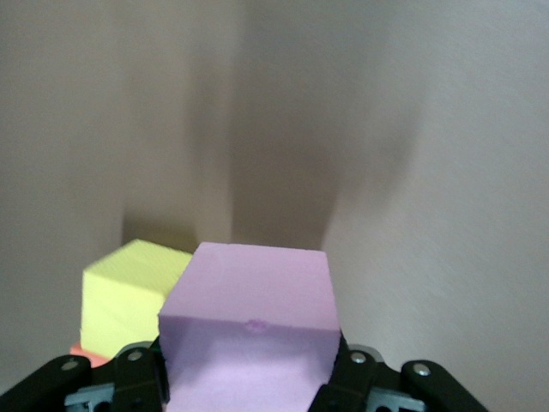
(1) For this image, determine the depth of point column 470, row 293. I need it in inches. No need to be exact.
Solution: 8
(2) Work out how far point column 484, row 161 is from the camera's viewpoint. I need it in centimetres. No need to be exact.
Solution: 19
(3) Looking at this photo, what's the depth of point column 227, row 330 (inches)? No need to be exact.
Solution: 4
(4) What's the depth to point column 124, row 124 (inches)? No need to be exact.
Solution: 10
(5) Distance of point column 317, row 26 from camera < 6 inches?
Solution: no
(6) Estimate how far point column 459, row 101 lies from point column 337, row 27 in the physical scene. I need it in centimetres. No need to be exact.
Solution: 8
